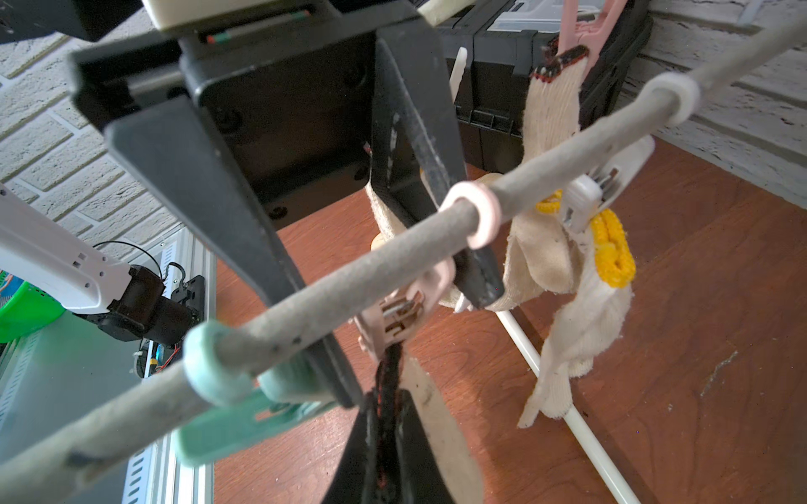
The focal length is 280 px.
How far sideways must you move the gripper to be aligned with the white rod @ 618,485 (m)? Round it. Right by 0.18 m.
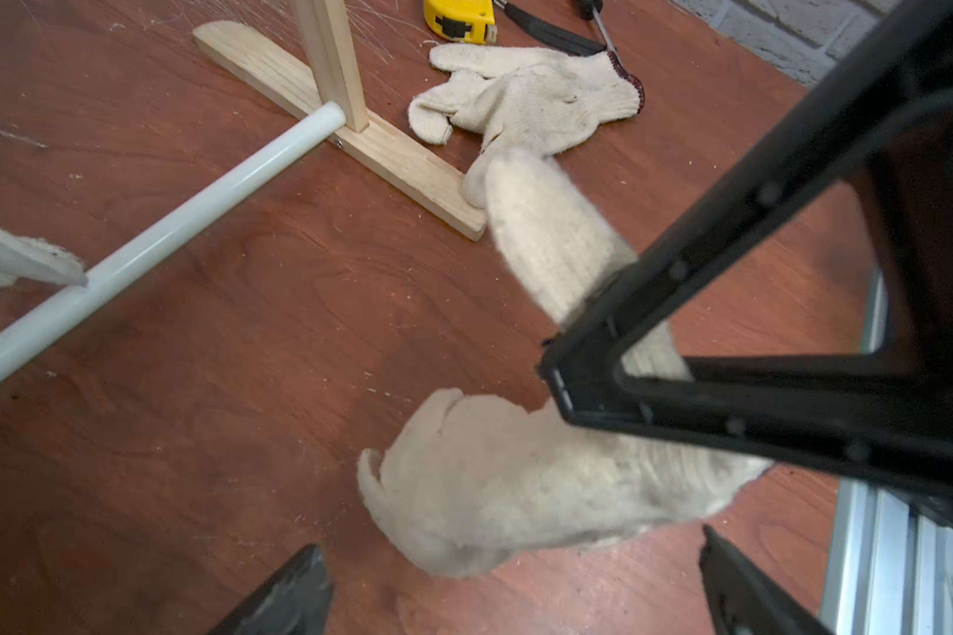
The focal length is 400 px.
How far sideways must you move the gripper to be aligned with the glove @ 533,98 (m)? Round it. Right by 0.01 m.
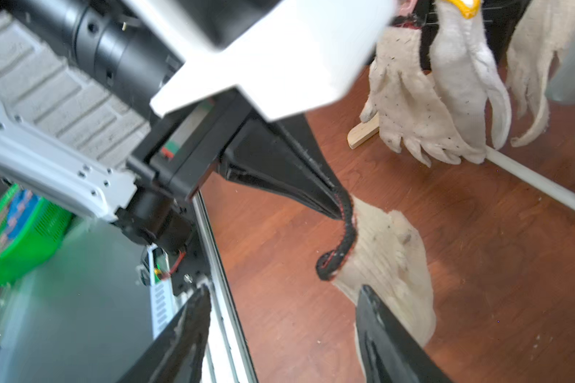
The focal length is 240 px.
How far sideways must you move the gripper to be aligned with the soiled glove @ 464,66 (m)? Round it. Right by 0.18 m.
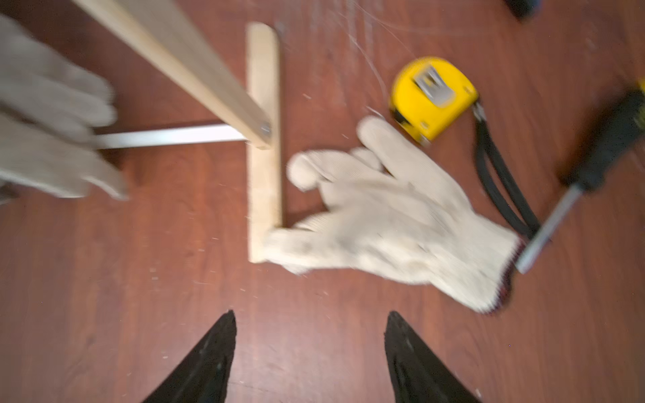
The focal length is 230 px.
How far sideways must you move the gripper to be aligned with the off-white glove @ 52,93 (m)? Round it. Left by 0.23 m.
